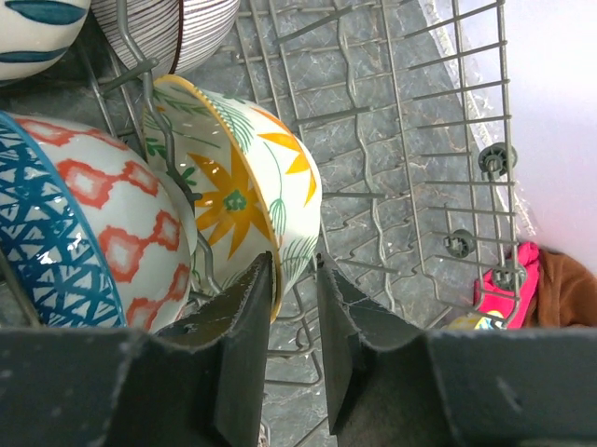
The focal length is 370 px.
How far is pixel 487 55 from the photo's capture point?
386 millimetres

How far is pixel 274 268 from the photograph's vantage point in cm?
13.5

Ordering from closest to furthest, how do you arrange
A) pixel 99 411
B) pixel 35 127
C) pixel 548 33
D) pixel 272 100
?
pixel 99 411 → pixel 35 127 → pixel 272 100 → pixel 548 33

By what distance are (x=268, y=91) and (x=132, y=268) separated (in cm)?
19.3

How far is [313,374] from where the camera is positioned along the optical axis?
0.328 metres

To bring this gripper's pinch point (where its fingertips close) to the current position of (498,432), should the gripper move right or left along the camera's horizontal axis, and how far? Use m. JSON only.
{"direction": "right", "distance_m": 0.018}

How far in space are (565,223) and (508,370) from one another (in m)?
0.637

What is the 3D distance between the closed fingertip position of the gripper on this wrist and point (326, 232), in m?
0.157

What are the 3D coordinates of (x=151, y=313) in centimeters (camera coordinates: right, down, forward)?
(-4.9, 3.0, 12.2)

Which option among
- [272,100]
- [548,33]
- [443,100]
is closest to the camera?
[272,100]

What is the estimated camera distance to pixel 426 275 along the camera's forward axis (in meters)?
0.395

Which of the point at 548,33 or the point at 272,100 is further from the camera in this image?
the point at 548,33

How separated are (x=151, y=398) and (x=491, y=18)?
440 mm

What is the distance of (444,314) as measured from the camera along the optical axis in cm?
45.9

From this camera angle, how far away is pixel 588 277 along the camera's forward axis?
1.971ft

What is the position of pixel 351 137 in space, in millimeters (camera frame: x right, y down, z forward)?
(47, -78, 326)

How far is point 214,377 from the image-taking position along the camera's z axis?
51 millimetres

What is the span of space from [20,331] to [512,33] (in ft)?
1.468

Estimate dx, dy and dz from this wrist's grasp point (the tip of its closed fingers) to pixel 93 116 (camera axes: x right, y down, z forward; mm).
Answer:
(-111, -76, 49)

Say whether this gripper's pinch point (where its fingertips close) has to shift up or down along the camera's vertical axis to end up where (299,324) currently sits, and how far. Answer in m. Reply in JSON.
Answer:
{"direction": "down", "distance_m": 0.069}

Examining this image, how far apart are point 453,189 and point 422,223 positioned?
0.256 feet

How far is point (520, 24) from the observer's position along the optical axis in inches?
13.65

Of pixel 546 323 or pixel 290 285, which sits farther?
pixel 546 323

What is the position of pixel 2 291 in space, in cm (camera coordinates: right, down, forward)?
(-7.9, 1.8, 9.6)

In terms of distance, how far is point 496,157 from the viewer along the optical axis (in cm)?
32.9

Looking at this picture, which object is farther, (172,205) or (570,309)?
(570,309)

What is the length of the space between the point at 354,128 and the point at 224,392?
0.299 m
